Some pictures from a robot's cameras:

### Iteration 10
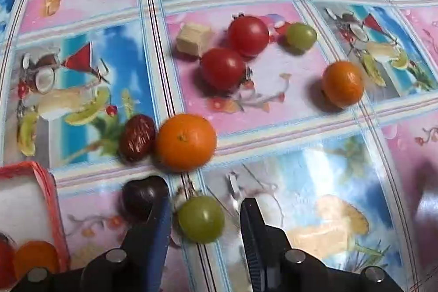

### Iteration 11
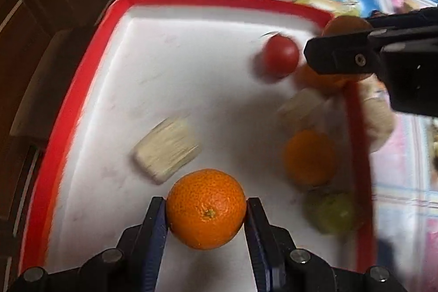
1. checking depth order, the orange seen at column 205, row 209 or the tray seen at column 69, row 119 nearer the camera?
The orange

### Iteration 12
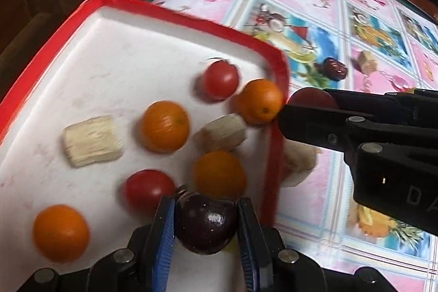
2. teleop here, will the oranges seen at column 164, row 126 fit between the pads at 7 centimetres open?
Yep
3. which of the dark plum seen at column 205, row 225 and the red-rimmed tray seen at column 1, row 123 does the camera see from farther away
The red-rimmed tray
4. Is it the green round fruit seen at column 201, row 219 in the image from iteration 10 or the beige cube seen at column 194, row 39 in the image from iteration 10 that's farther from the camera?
The beige cube
